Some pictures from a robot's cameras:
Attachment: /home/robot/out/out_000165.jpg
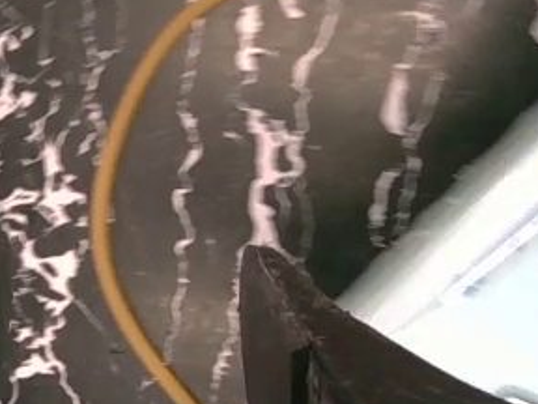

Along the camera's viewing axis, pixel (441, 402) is 7.8cm out.
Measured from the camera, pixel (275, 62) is 36.6cm away.
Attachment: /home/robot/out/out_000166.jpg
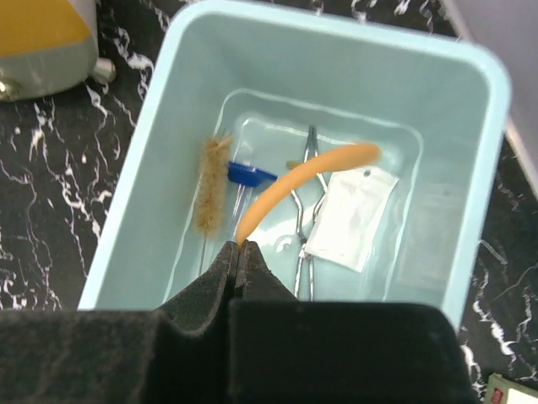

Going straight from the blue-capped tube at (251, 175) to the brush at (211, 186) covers 3.6cm.
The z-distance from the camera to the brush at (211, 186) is 31.6cm.
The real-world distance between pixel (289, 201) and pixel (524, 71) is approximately 24.6cm.
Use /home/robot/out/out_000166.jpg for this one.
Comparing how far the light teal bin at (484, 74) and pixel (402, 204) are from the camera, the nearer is the light teal bin at (484, 74).
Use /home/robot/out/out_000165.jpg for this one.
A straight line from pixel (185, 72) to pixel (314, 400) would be 30.0cm long.
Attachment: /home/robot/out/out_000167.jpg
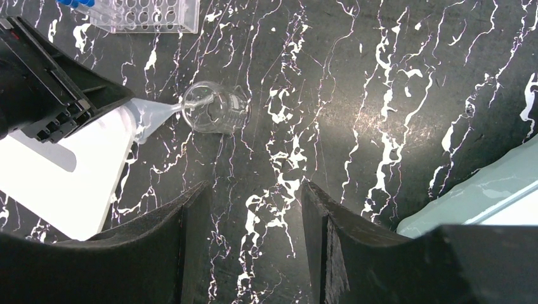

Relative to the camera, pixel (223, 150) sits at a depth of 34.8cm.
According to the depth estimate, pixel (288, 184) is 33.0cm from the camera.
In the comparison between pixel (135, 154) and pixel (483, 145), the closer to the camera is pixel (483, 145).
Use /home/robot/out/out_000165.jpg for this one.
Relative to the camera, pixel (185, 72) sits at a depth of 36.7cm.
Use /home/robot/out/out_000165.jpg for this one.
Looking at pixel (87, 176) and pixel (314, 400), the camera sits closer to pixel (314, 400).
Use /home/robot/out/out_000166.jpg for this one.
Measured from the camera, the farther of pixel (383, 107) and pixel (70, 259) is pixel (70, 259).
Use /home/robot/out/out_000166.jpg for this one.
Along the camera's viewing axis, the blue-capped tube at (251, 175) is 32.4cm out.
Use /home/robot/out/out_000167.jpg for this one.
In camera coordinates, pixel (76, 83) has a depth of 26.8cm.
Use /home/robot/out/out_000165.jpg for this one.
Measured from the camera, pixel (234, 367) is 38.7cm away.
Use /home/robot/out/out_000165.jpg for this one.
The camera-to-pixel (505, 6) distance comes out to 36.1cm.
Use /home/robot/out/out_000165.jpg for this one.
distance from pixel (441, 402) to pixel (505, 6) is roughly 31.3cm
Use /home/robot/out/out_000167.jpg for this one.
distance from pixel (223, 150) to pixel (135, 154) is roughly 13.4cm
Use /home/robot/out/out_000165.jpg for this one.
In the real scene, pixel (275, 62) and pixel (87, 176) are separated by 10.2cm, point to point.
